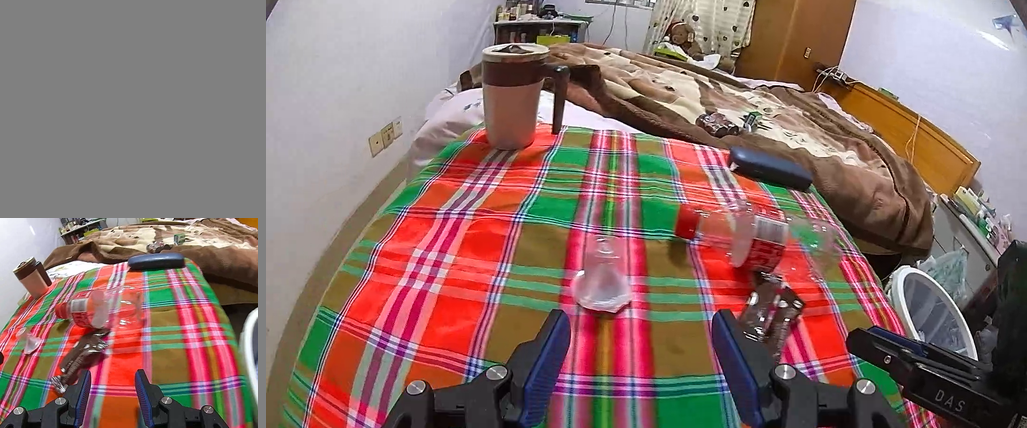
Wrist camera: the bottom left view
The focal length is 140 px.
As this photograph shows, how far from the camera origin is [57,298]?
1.161 ft

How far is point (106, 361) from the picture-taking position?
17.8 cm

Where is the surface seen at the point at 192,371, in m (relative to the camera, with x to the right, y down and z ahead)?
(0.072, 0.051, 0.142)

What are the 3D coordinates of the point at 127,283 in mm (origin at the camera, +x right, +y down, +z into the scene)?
(-2, -88, 311)

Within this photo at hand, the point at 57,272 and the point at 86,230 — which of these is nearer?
the point at 57,272

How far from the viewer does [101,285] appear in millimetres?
334

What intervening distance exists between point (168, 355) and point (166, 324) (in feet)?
0.166

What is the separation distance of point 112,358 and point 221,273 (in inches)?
23.05

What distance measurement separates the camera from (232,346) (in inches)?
5.83

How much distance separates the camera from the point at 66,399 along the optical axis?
0.070 meters

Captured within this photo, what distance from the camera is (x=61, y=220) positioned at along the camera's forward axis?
189.1 cm

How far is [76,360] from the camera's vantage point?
0.560ft

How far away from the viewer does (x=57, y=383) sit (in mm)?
155

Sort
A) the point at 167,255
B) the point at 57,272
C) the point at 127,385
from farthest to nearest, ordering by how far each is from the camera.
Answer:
the point at 57,272 → the point at 167,255 → the point at 127,385

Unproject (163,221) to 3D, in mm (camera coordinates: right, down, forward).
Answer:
(443, -1188, 1350)

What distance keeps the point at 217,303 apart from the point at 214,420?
20.7 cm

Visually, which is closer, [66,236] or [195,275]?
[195,275]

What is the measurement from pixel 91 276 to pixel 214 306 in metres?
0.327

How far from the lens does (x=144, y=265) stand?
0.341 meters

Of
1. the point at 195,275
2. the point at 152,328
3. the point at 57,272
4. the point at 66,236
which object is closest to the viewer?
the point at 152,328

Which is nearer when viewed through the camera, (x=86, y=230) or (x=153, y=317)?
(x=153, y=317)

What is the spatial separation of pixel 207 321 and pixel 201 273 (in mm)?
175

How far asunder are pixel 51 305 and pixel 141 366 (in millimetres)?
297
